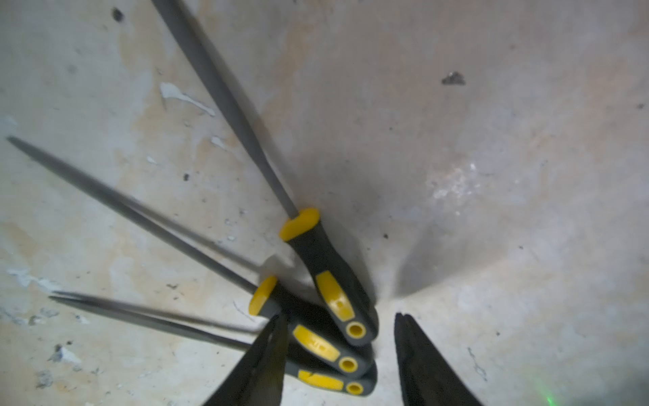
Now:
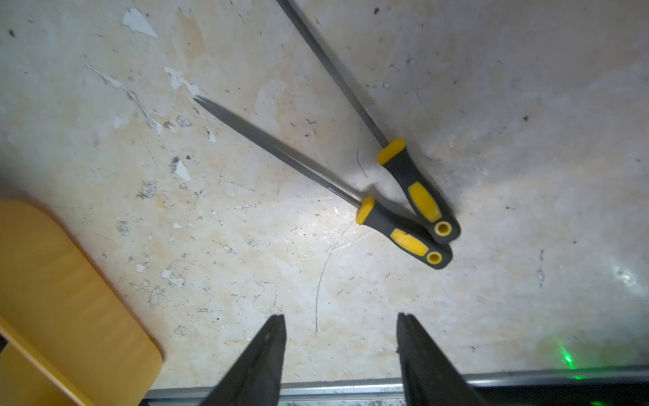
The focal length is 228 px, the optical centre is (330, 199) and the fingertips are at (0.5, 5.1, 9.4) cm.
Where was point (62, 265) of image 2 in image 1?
out of view
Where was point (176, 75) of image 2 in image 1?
[22, 274]
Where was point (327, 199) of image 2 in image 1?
[225, 350]
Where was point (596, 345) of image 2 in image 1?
out of view
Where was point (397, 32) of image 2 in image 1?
[216, 190]
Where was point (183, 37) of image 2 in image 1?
[11, 240]
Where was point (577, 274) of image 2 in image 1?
[517, 361]
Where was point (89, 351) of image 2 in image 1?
out of view
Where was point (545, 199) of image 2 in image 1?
[445, 301]
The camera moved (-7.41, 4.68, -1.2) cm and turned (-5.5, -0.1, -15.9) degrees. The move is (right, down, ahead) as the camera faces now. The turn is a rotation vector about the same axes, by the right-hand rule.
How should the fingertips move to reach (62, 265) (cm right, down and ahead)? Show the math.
Same point in image 1: out of view, so can't triangulate
Estimated depth ≈ 19.1 cm
Right of the camera ≈ -22.6 cm
Down from the camera ≈ 5.1 cm
Offset = (right, down, depth) - fingertips = (-22.6, 5.1, 19.1) - (0.5, 5.1, 9.4) = (-23.1, 0.0, 9.7) cm
Between the fingers? no
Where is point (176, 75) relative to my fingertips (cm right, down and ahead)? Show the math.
Same point in image 1: (22, 274)
Lens distortion: small
With the camera's turn undone = (22, 274) rotated by (5.5, 0.1, 15.9) degrees = (20, 165)
Parallax in x = 20 - 176 = -156 px
Pixels from centre = 20 - 330 = -310 px
Depth = (focal length · move right - pixels from centre · move ahead) / parallax = (228 · (-7.41) - (-310) · (-1.2)) / (-156) = (-1689.48 - 372) / (-156) = -2061.48 / (-156) = 13.2 cm
Right of the camera ≈ -9.0 cm
Down from the camera ≈ -6.7 cm
Offset = (right, down, depth) - fingertips = (-9.0, -6.7, 13.2) - (0.5, 5.1, 9.4) = (-9.5, -11.8, 3.8) cm
Between the fingers? no
